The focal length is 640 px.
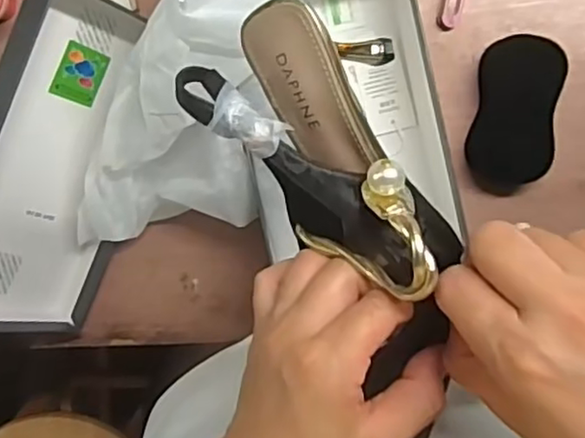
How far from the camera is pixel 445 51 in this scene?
23.43 inches

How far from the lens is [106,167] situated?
54.8cm

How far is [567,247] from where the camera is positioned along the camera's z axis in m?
0.269

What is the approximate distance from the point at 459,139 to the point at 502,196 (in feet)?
0.207

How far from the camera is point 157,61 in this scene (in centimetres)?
46.0

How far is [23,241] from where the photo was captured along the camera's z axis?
22.12 inches

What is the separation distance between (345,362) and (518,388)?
64 millimetres

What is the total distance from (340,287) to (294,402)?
0.181 ft

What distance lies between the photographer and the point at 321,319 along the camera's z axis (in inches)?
11.40

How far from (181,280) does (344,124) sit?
36.9cm

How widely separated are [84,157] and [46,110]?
2.65 inches

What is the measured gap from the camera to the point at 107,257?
1.996ft

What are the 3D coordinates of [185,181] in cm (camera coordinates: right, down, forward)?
(-9.6, -3.4, 55.4)

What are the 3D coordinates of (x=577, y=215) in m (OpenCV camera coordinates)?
(0.245, -0.007, 0.610)

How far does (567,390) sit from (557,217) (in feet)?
1.306

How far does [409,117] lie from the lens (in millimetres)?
600

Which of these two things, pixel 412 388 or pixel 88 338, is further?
pixel 88 338

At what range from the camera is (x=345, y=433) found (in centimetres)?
28.1

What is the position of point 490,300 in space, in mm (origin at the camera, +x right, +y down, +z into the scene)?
(73, 30, 261)
